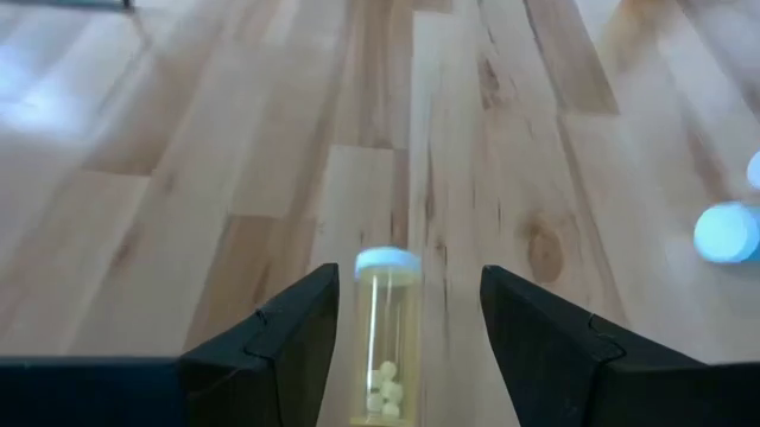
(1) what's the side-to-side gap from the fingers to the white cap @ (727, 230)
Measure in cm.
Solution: From here, 14.7 centimeters to the right.
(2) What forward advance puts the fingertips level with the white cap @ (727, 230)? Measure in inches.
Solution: Close to 2.6 inches.
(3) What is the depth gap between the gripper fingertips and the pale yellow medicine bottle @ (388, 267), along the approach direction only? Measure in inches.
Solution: 1.5 inches along the approach axis.
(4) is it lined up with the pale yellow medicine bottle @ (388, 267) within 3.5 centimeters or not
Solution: Yes.
